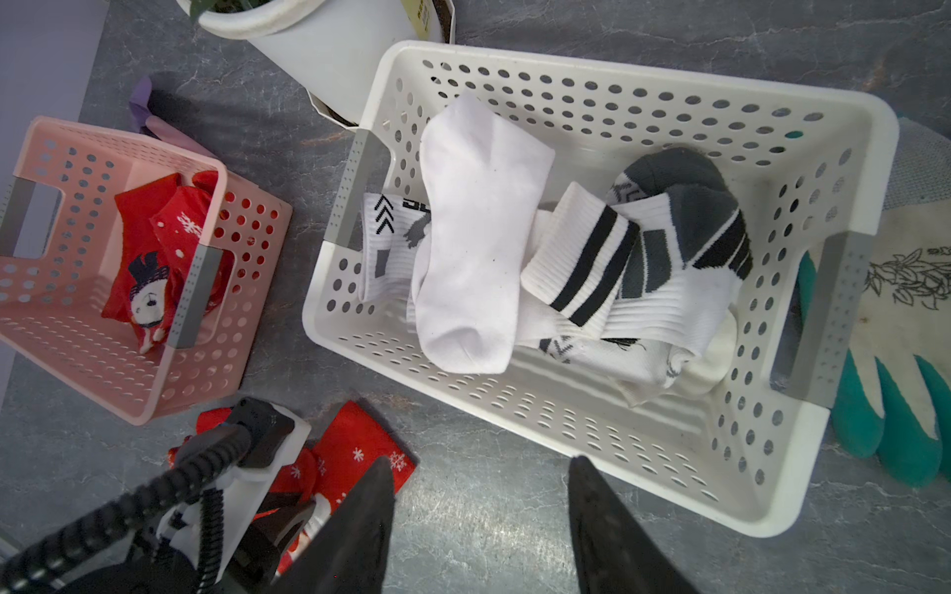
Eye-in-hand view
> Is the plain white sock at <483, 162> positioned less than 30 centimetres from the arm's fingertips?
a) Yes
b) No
a)
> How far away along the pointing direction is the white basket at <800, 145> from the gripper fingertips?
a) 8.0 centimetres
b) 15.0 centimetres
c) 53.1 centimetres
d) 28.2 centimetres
b)
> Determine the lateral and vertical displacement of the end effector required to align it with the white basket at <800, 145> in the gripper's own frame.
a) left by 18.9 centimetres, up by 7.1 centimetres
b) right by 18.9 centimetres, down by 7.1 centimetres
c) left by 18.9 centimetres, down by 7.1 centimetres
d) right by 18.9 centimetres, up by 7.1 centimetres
d)
